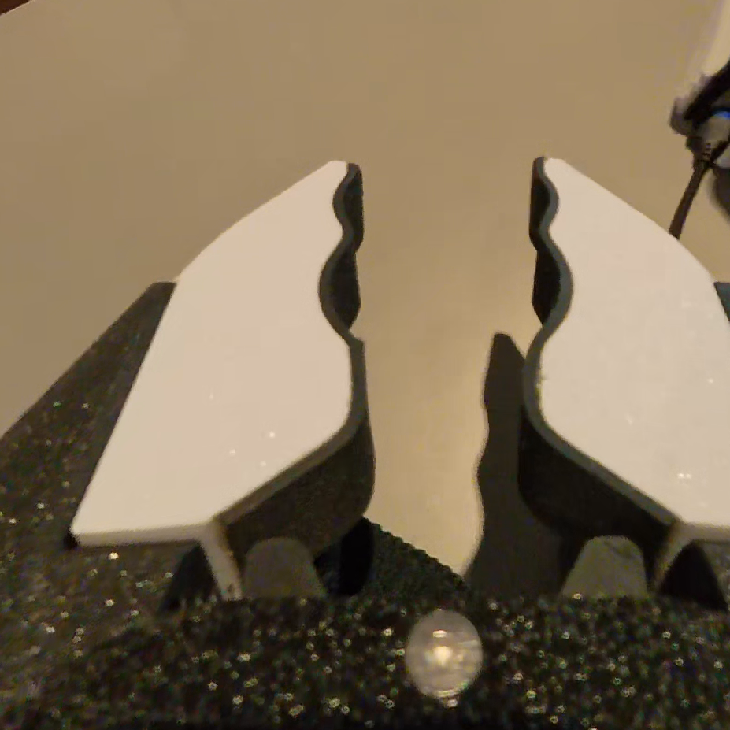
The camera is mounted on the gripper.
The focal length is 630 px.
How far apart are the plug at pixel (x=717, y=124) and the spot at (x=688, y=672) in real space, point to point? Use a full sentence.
Going straight from the plug at pixel (x=717, y=124) to the spot at (x=688, y=672) covers 20.4cm.
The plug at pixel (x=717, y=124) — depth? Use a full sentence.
Along the camera's viewing axis, the plug at pixel (x=717, y=124) is 19.5cm out.
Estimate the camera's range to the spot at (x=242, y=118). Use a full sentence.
The photo places the spot at (x=242, y=118) at a depth of 24.1cm.
